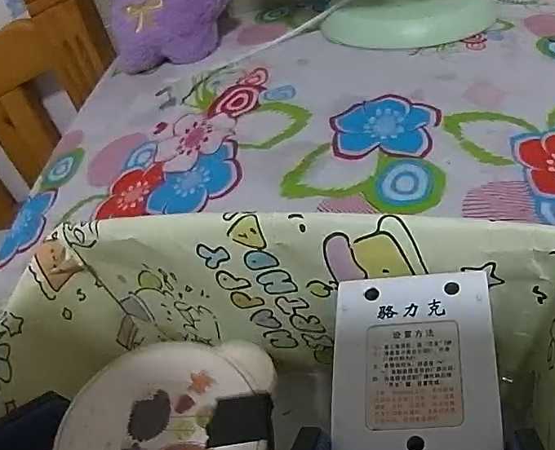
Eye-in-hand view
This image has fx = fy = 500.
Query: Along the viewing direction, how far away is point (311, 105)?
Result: Seen from the camera, point (311, 105) lies at a depth of 38.0 centimetres.
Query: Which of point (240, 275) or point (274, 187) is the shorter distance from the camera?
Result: Of point (240, 275) and point (274, 187), nearest the camera position is point (240, 275).
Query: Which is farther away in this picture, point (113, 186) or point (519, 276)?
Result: In this photo, of point (113, 186) and point (519, 276), the more distant one is point (113, 186).
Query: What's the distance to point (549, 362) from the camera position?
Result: Point (549, 362) has a depth from the camera of 12.5 centimetres.
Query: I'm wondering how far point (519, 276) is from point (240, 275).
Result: The direct distance between point (240, 275) and point (519, 276) works out to 9.0 centimetres.
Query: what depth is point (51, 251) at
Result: In camera coordinates, point (51, 251) has a depth of 18.4 centimetres.
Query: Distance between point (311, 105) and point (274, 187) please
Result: Straight-line distance, point (311, 105) to point (274, 187): 9.8 centimetres.
